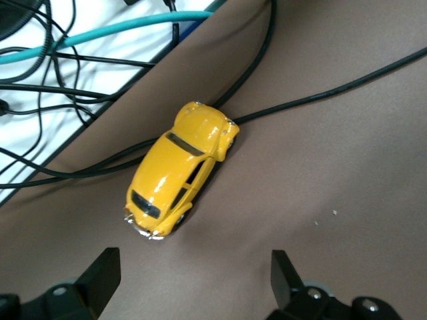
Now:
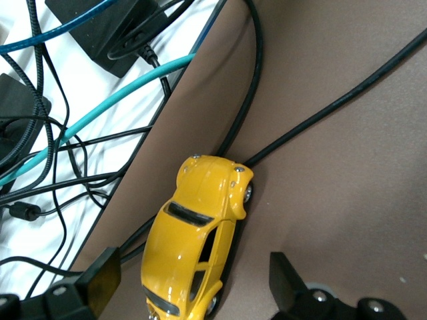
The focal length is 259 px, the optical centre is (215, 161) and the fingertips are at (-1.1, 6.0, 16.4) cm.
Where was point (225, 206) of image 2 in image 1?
[215, 147]
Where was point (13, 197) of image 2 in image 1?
out of view
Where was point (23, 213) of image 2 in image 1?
out of view
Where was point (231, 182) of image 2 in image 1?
[224, 130]
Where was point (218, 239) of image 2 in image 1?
[202, 169]
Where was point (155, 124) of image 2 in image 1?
[158, 64]
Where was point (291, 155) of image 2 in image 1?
[269, 124]
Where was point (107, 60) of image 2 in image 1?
out of view
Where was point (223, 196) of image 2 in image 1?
[215, 139]
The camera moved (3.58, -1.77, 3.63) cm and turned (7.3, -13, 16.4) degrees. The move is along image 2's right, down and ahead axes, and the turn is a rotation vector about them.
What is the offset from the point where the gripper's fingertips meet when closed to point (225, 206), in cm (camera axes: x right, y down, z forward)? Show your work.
Same point in image 1: (215, 147)
Lens distortion: small
With the camera's turn undone = (215, 147) rotated by (-7.3, 13, -16.4) degrees = (275, 172)
Parallax in x = 275 - 225 = 50 px
Pixels from centre = 275 - 215 = 60 px
Depth = (focal length * move right - pixels from centre * move ahead) / parallax = (259 * 3.58 - 60 * 3.63) / 50 = (927.22 - 217.8) / 50 = 709.42 / 50 = 14.2 cm
Right of the camera = (x - centre x) * depth / focal length = (225 - 215) * 14.2 / 259 = 0.5 cm
Down from the camera = (y - centre y) * depth / focal length = (206 - 161) * 14.2 / 259 = 2.5 cm
From the fingertips = (right, down, depth) - fingertips = (0.5, 2.5, 14.2) - (-1.1, 6.0, 16.4) = (1.6, -3.5, -2.2) cm
Would closing now pinch that exact spot? no
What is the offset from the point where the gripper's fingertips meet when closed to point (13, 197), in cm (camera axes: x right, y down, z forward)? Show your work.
Same point in image 1: out of view, so can't triangulate
Depth by eye ~ 25.5 cm
Right of the camera ~ -20.1 cm
Down from the camera ~ 3.7 cm
From the fingertips = (right, down, depth) - fingertips = (-20.1, 3.7, 25.5) - (-1.1, 6.0, 16.4) = (-19.0, -2.3, 9.1) cm
Would closing now pinch that exact spot? no
